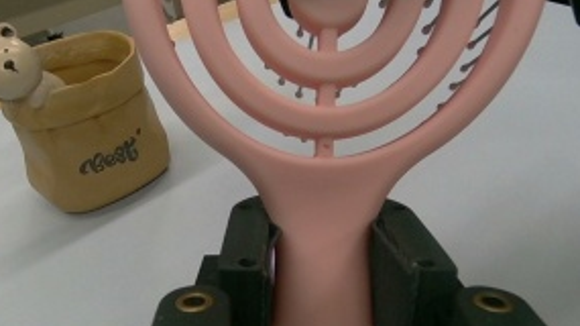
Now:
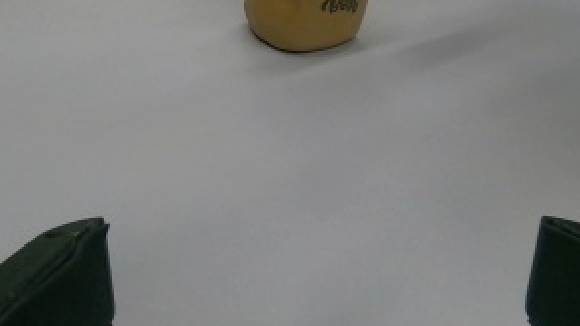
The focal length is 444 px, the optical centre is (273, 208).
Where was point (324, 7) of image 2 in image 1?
[84, 170]
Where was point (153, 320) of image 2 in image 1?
out of view
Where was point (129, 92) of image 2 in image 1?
out of view
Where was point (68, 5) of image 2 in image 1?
out of view
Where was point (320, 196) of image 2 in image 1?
out of view
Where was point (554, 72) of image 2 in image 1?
[400, 180]
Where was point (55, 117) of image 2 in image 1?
out of view
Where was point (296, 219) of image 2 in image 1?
out of view
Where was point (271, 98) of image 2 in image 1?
[19, 297]
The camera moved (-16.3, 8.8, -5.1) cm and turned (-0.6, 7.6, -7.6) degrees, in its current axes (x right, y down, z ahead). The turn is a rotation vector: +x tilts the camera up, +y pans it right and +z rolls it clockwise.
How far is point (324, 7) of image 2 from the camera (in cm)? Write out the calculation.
Same point in image 1: (84, 170)
Lens distortion: small
Corrected for the turn = (84, 170) rotated by (0.6, -7.6, 7.6) degrees = (17, 132)
Parallax in x = 17 − 324 = -307 px
Pixels from centre = 17 − 273 = -256 px
Depth = (focal length × move right − pixels from centre × move ahead) ÷ parallax = (444 × (-16.3) − (-256) × (-5.1)) ÷ (-307) = (-7237.2 − 1305.6) ÷ (-307) = -8542.8 ÷ (-307) = 27.8 cm
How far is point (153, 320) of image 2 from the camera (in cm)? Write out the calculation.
Same point in image 1: out of view, so can't triangulate
Estimated depth ≈ 15.3 cm
